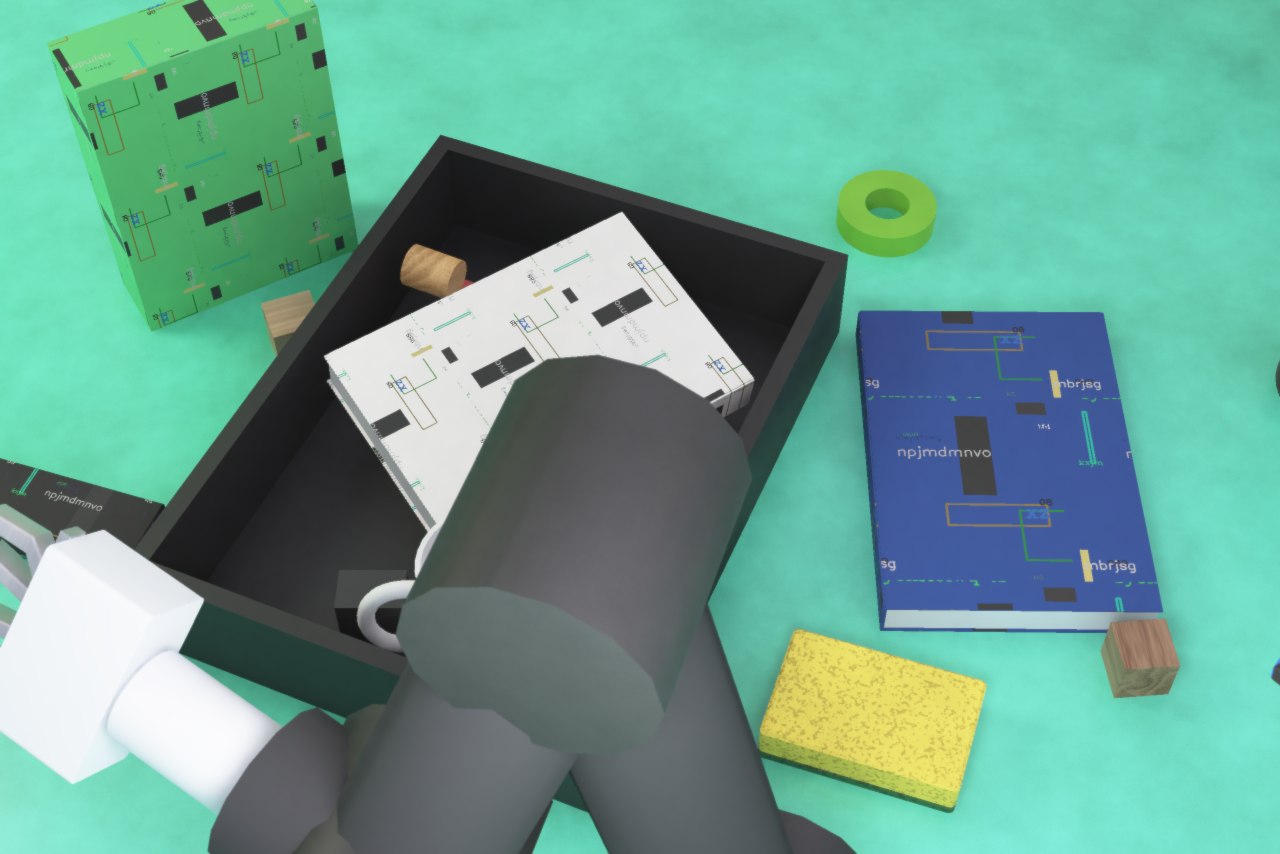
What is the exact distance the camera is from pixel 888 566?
3.619ft

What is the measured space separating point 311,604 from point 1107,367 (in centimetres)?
53.6

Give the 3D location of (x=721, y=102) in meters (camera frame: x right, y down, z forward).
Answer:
(0.063, -0.250, 1.408)

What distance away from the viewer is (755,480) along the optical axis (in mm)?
1137

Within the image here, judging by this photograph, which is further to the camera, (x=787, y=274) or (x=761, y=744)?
(x=787, y=274)

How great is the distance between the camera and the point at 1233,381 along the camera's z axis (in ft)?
4.025

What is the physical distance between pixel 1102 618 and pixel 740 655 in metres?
0.217

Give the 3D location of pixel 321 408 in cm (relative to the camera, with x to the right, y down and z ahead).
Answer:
(-20.9, -1.2, 120.1)

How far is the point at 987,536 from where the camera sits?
43.97 inches

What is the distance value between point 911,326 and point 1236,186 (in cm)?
30.4

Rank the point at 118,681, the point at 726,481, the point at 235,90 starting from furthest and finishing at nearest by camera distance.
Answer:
1. the point at 235,90
2. the point at 118,681
3. the point at 726,481

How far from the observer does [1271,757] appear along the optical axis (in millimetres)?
1047

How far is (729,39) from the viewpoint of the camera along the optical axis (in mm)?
1456

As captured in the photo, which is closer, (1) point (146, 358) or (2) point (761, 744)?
(2) point (761, 744)

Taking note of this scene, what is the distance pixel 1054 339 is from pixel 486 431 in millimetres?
389

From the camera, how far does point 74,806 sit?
103.0 centimetres

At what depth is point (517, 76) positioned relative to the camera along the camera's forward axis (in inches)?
56.21
